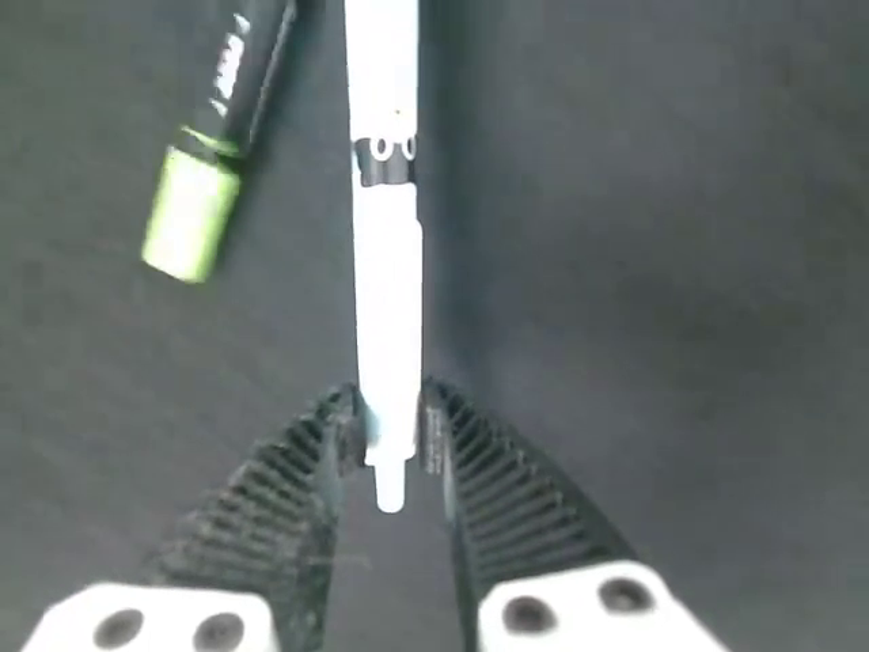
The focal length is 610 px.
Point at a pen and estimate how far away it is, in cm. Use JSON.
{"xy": [200, 179], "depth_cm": 13.2}
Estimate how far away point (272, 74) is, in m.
0.124
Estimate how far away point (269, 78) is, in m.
0.125
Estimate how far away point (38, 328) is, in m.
0.147
